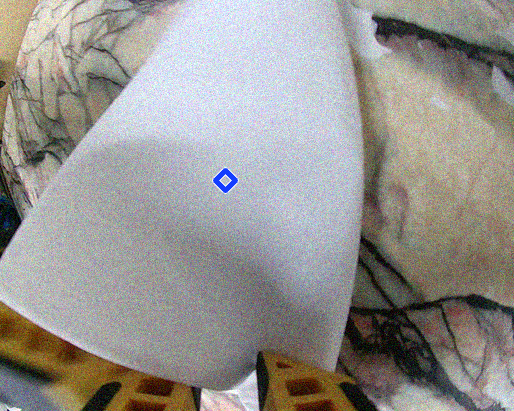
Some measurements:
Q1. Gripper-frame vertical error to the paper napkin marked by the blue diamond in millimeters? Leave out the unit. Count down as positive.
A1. -59

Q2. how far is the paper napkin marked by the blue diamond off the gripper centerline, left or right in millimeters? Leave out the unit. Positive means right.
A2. -4

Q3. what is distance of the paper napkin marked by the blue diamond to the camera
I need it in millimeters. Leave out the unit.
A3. 69

